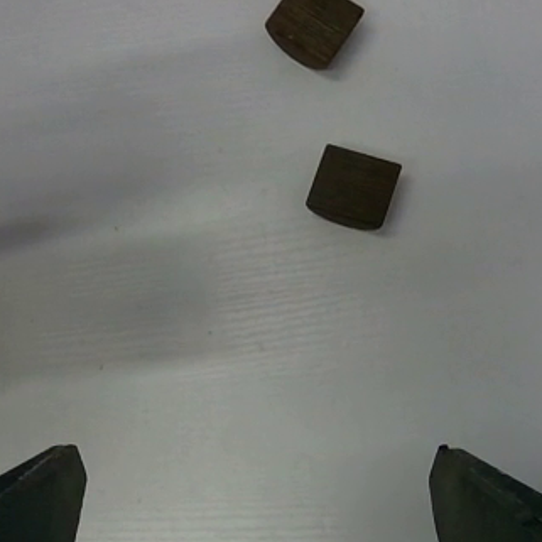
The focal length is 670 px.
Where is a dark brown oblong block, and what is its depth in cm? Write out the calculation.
Pixel: (313, 21)
Edge pixels: (280, 1), (343, 43)
Span in the image = sqrt((343 - 280)^2 + (43 - 1)^2) = 76 px
Actual span: about 3.5 cm
Depth = focal length * actual span / span in the image = 670 * 3.5 / 76 = 30.9 cm
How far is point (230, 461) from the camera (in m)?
0.317
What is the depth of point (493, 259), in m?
0.299
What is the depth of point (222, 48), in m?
0.318
